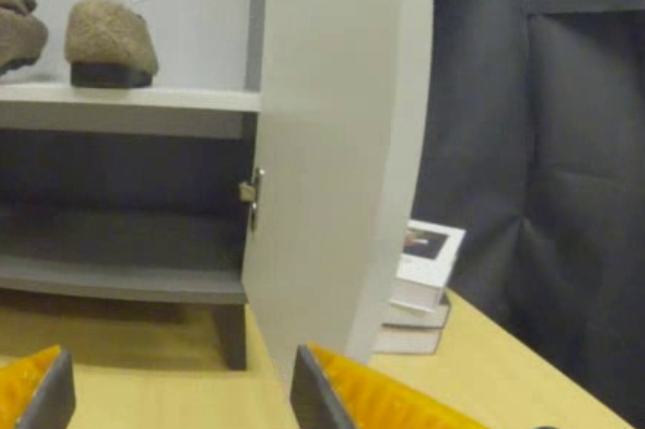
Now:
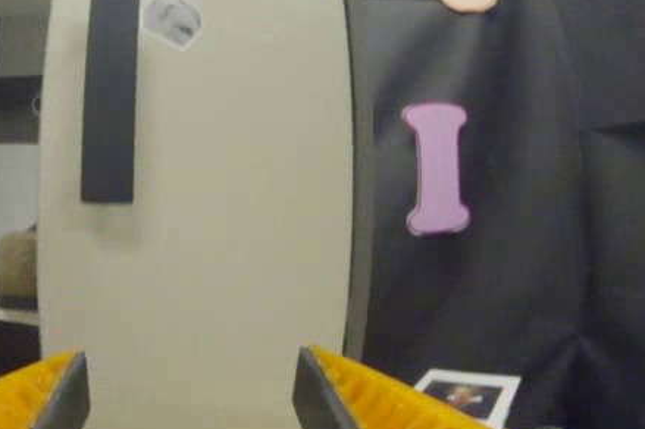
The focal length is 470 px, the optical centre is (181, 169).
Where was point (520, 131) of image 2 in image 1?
[469, 6]
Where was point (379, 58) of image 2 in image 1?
out of view
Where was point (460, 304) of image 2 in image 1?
hidden
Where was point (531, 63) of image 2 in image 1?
out of view
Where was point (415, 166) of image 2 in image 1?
hidden
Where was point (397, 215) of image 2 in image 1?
hidden
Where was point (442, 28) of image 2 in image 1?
out of view
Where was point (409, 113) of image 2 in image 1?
out of view
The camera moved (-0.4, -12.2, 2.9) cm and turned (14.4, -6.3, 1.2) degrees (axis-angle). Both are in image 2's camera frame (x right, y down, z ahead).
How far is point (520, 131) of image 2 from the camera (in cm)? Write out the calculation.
Same point in image 1: (469, 6)
Lens distortion: too large to triangulate
Estimated depth ≈ 84.1 cm
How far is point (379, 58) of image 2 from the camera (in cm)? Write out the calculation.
Same point in image 1: out of view, so can't triangulate
Estimated depth ≈ 88.2 cm
